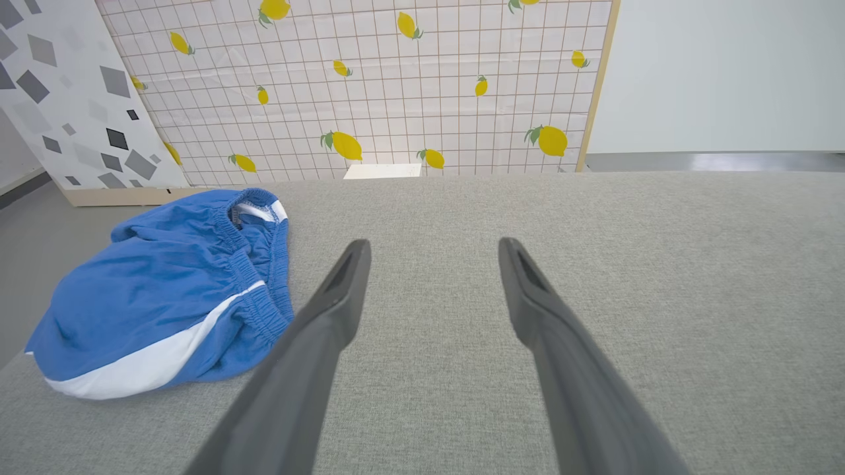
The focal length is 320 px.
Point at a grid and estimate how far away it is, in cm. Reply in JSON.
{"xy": [406, 106], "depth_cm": 87.8}
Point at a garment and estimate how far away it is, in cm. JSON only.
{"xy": [168, 315], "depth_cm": 22.5}
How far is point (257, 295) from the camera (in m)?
0.231
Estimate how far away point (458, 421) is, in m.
0.191
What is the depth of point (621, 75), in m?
0.936
